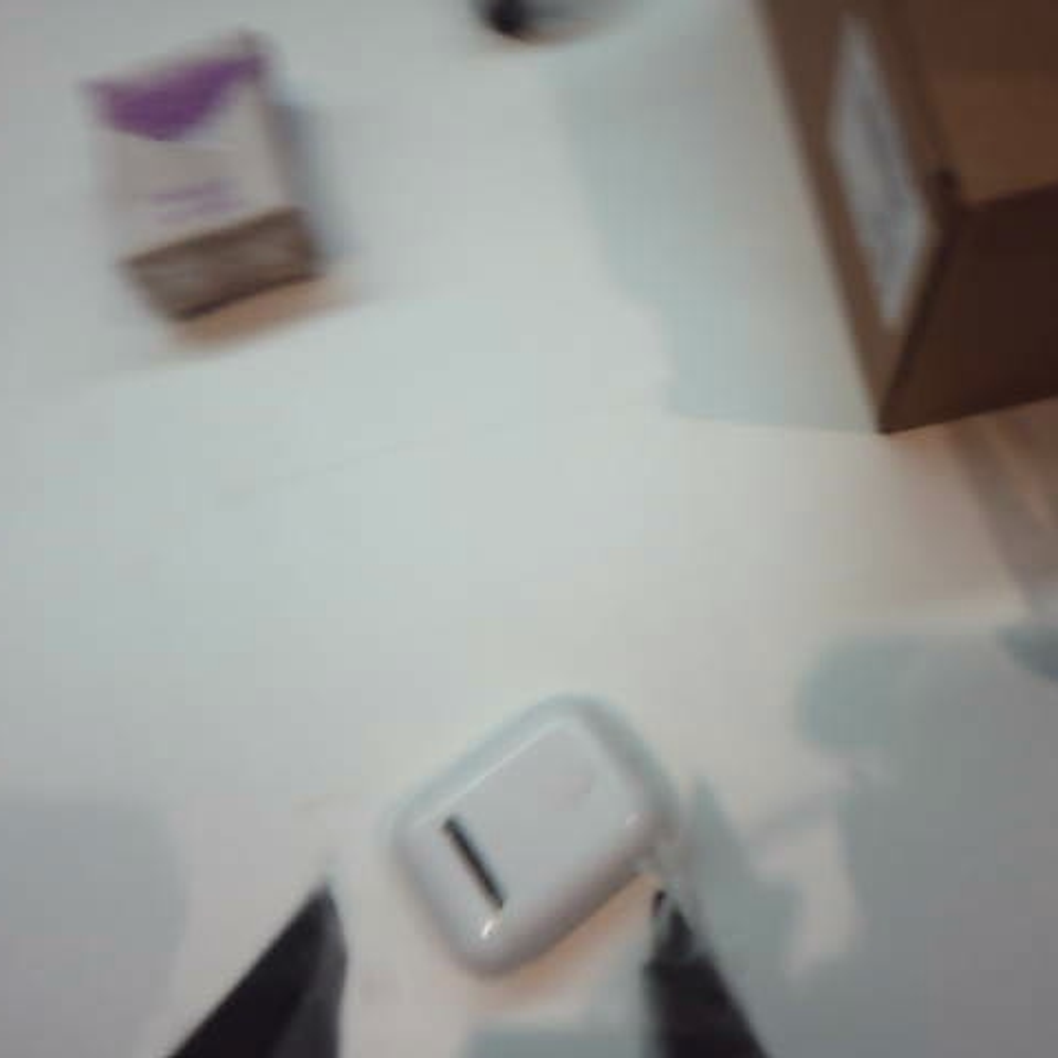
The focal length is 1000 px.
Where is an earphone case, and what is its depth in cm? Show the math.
Location: (527, 832)
Edges: (477, 750), (593, 914)
Span in the image = sqrt((593 - 477)**2 + (914 - 750)**2) = 201 px
Physical span ~ 4.5 cm
Distance = focal length * physical span / span in the image = 1000 * 4.5 / 201 = 22.4 cm
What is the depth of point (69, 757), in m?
0.267
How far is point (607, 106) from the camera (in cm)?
33.1
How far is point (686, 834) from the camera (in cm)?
23.7
